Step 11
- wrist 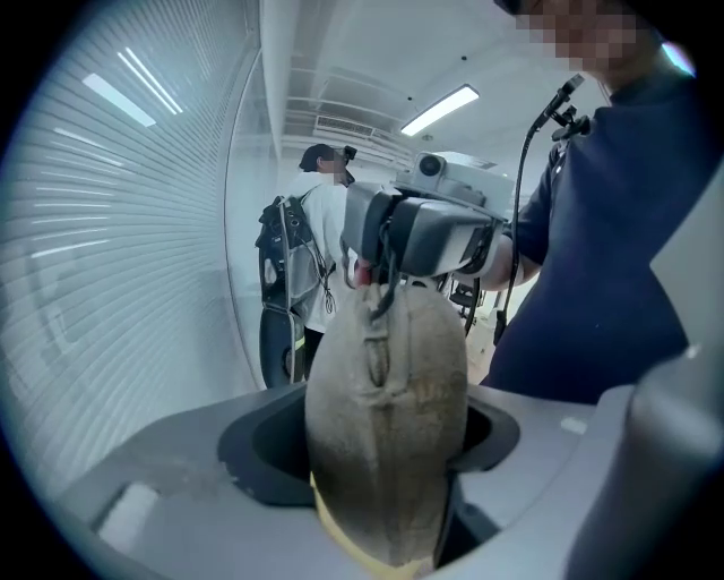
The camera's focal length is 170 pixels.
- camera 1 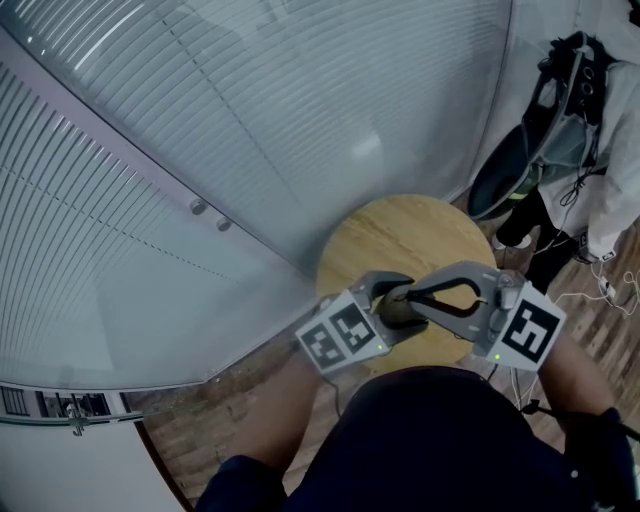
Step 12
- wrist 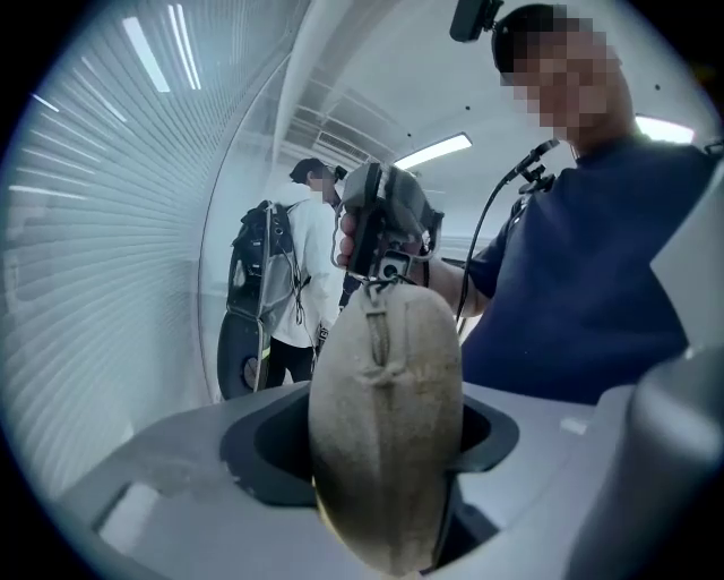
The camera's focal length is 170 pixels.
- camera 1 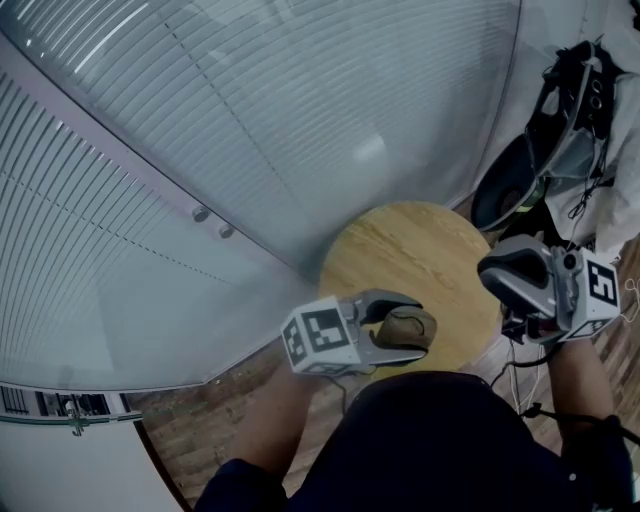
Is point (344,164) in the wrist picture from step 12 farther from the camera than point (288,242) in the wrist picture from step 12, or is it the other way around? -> Point (344,164) in the wrist picture from step 12.
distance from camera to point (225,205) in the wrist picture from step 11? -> 65.9 cm.
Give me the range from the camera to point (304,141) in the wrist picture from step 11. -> 204.3 cm.
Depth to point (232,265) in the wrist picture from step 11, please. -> 80.2 cm.
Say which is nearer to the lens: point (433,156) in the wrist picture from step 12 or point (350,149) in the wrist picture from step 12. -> Point (433,156) in the wrist picture from step 12.
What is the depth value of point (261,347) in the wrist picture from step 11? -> 72.4 cm.
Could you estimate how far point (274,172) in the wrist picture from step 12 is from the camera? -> 232.8 cm.
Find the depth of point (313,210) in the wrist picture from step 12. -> 68.3 cm.
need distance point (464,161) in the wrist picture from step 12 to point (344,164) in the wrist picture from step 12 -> 201.1 cm.
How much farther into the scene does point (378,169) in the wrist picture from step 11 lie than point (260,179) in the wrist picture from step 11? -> 182.9 cm.
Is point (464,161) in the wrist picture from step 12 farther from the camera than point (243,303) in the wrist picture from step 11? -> Yes.
